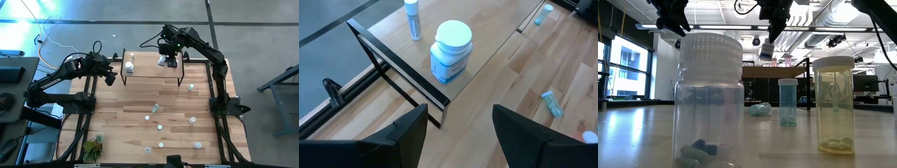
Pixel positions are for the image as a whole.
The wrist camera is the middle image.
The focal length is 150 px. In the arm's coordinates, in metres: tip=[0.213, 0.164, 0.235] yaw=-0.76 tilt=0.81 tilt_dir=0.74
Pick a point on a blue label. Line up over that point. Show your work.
Blue label: at (446, 70)
Where the gripper would land: (446, 144)
Offset right in the image ≈ -0.010 m
Offset up in the image ≈ 0.070 m
Image right, in the arm's axes = (cos(yaw), sin(yaw)) = (cos(-0.76), sin(-0.76)) = (0.725, -0.689)
Image up, in the arm's axes = (-sin(yaw), cos(yaw)) = (0.689, 0.725)
Move = offset right × image right + offset up × image up = -0.010 × (0.725, -0.689) + 0.070 × (0.689, 0.725) = (0.041, 0.058) m
Target = tip + move = (0.213, 0.164) + (0.041, 0.058) = (0.254, 0.222) m
Length of the move = √(0.041² + 0.058²) = 0.071 m
Lined up to begin with (within 0.02 m)? 0.071 ≥ 0.02, so no
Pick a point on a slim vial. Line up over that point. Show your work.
Slim vial: at (412, 19)
Where the gripper would land: (446, 144)
Offset right in the image ≈ -0.063 m
Offset up in the image ≈ 0.153 m
Image right, in the arm's axes = (cos(yaw), sin(yaw)) = (cos(-0.76), sin(-0.76)) = (0.725, -0.689)
Image up, in the arm's axes = (-sin(yaw), cos(yaw)) = (0.689, 0.725)
Move = offset right × image right + offset up × image up = -0.063 × (0.725, -0.689) + 0.153 × (0.689, 0.725) = (0.060, 0.154) m
Target = tip + move = (0.213, 0.164) + (0.060, 0.154) = (0.273, 0.318) m
Length of the move = √(0.060² + 0.154²) = 0.165 m
Lined up to begin with (within 0.02 m)? 0.165 ≥ 0.02, so no
